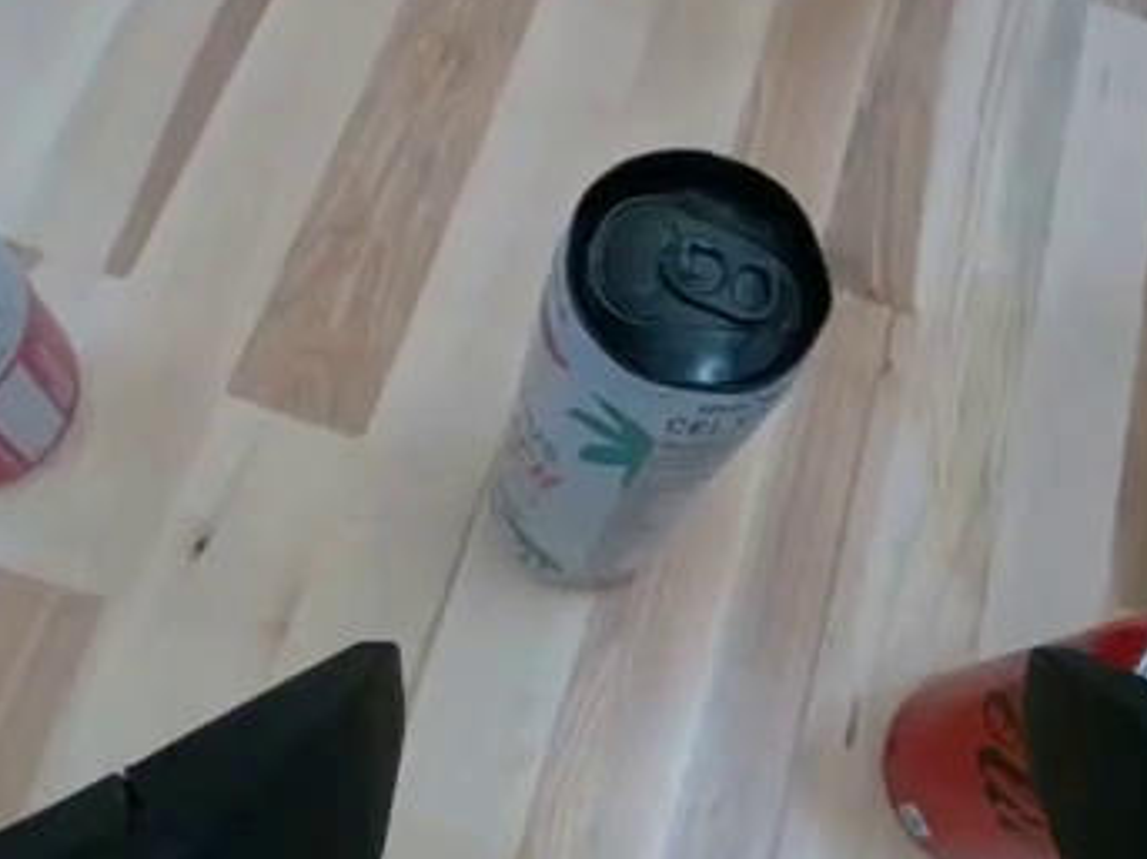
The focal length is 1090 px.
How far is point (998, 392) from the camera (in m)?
0.403
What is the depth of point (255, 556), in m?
0.338
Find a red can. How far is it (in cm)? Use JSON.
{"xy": [964, 803], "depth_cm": 29.9}
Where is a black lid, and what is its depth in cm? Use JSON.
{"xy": [697, 272], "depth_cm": 21.5}
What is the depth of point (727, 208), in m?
0.220
